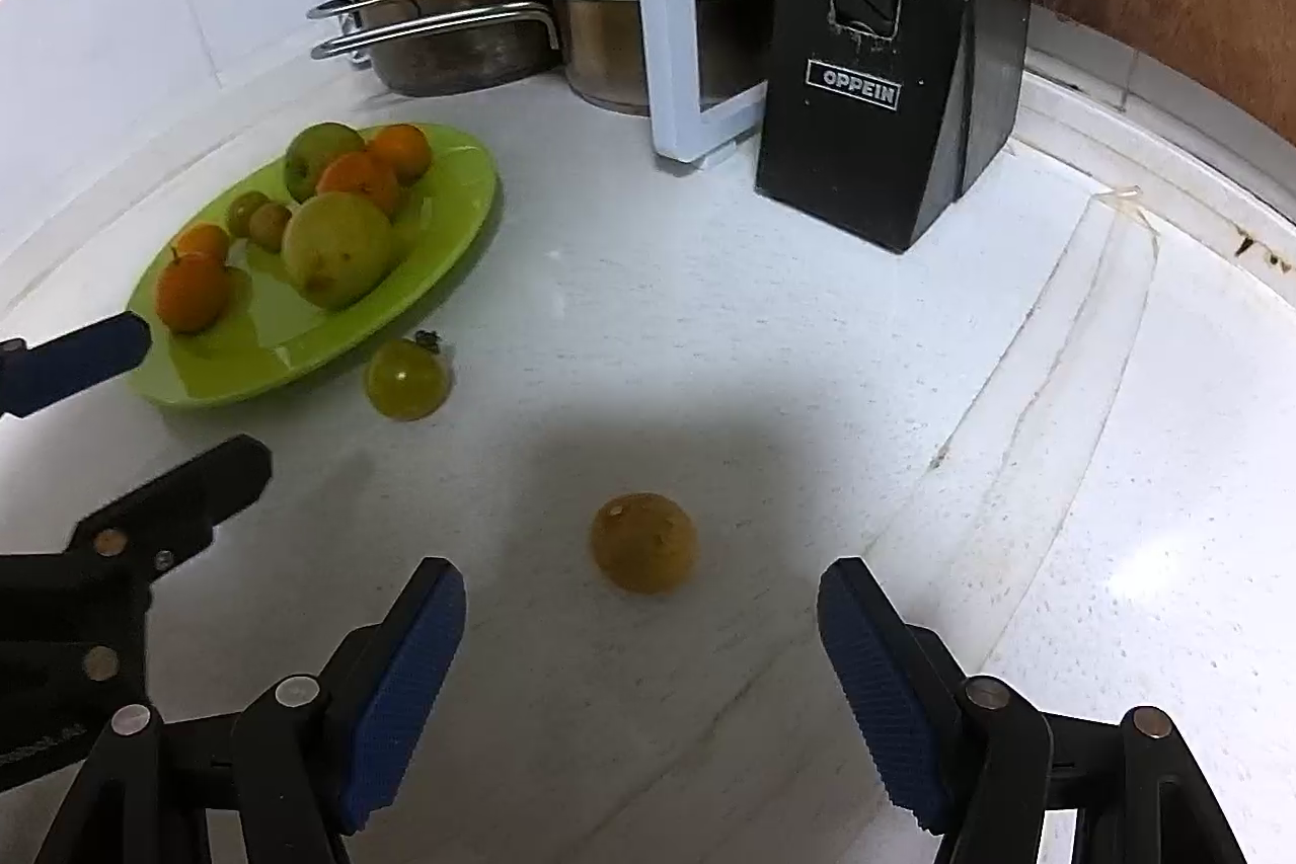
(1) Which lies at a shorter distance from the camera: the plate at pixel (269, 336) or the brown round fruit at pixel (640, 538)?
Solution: the brown round fruit
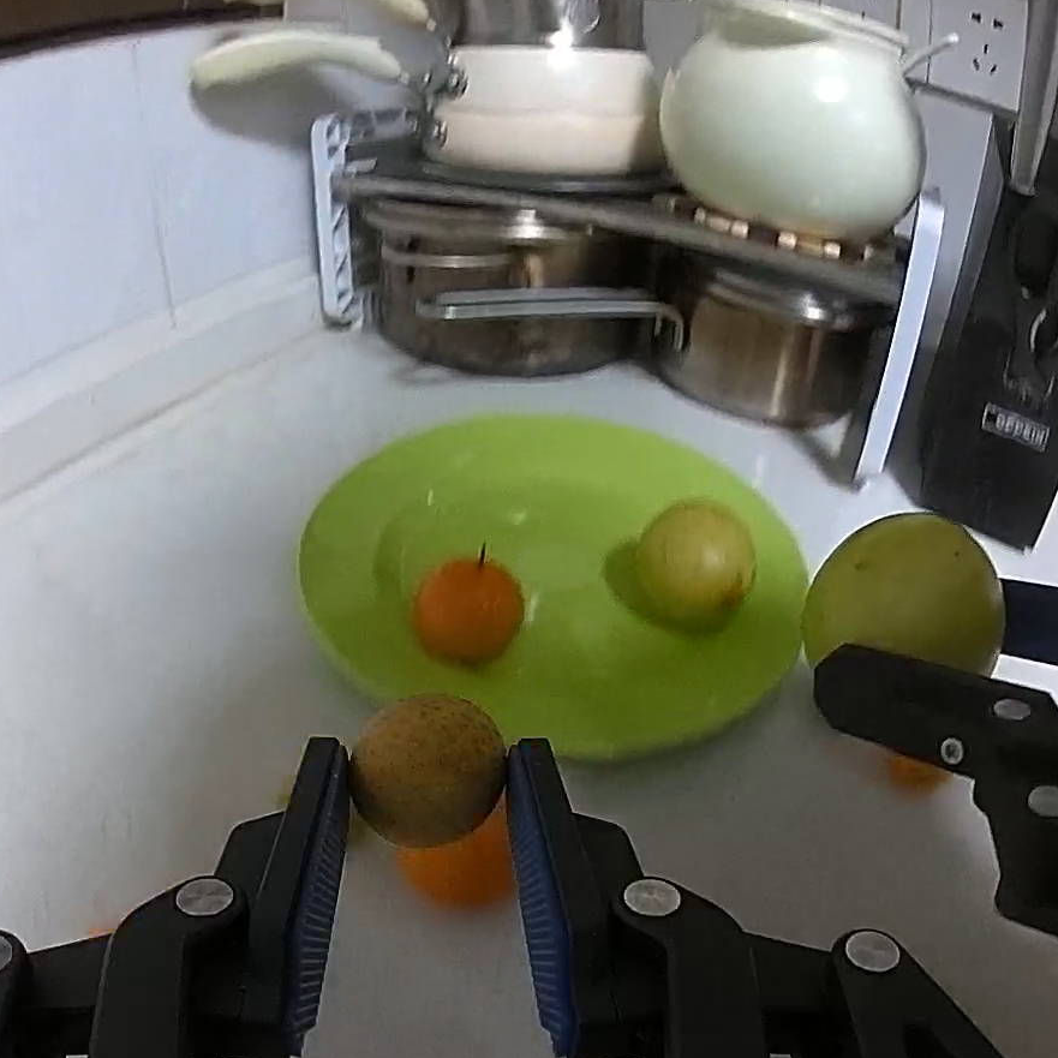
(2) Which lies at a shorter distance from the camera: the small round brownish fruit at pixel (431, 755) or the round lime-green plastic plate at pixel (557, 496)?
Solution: the small round brownish fruit
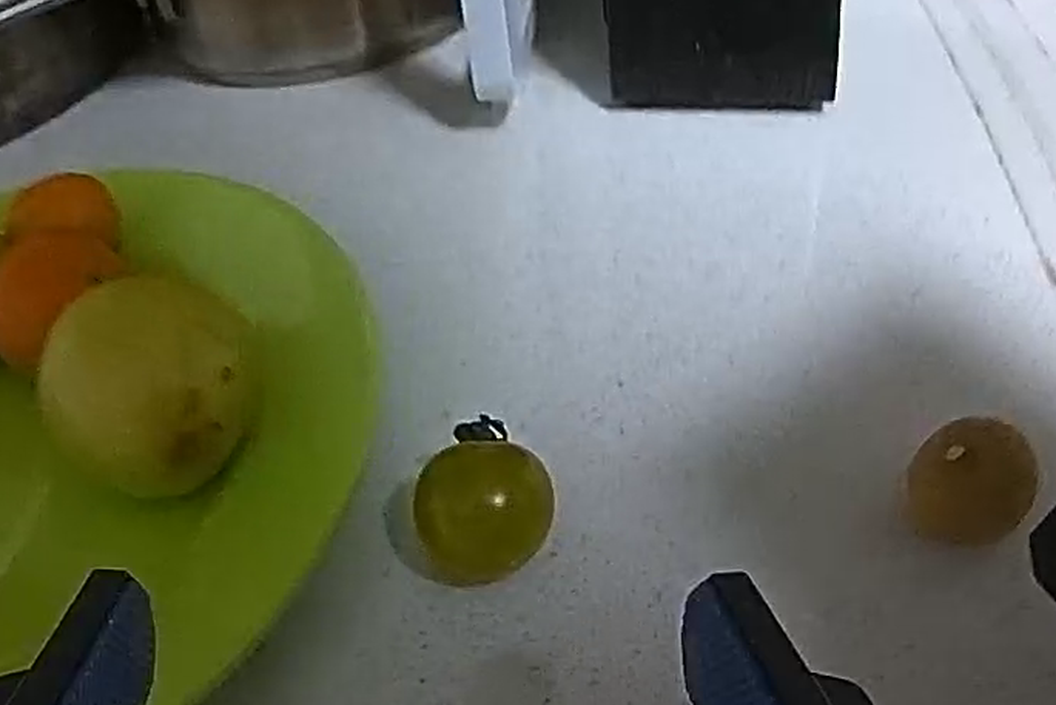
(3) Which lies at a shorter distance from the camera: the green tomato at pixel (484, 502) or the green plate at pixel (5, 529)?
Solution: the green tomato
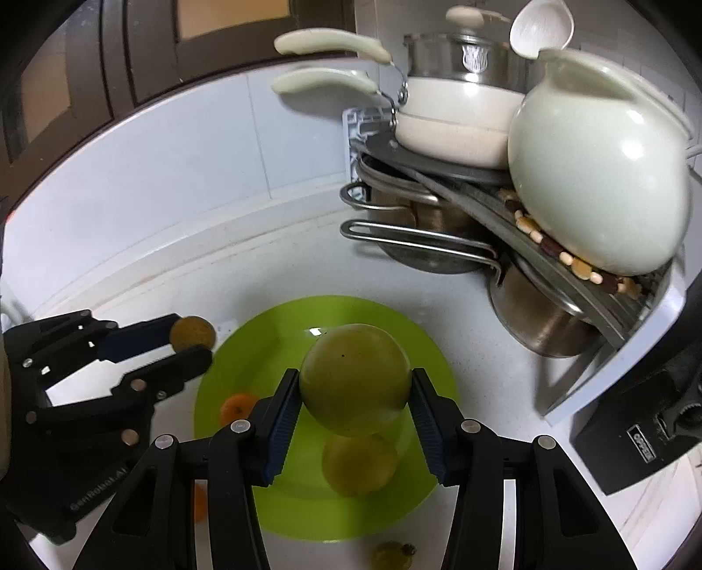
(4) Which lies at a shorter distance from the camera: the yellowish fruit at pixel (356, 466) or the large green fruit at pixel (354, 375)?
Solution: the large green fruit
